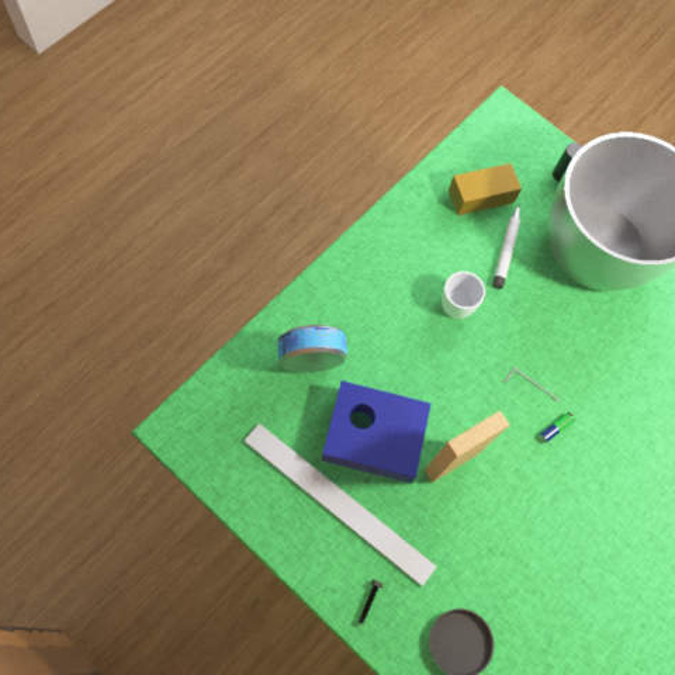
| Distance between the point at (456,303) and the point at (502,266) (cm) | 8.2 cm |
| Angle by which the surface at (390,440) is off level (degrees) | 0 degrees |
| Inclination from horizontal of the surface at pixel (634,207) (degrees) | 68 degrees |
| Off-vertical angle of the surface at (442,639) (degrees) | 90 degrees |
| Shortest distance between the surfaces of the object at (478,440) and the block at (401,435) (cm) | 1.2 cm |
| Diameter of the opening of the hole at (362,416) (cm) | 3.2 cm |
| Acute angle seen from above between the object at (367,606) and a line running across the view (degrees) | 66 degrees |
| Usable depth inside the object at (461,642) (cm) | 0.9 cm |
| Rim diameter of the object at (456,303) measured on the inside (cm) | 4.9 cm |
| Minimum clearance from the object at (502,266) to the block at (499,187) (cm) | 0.7 cm |
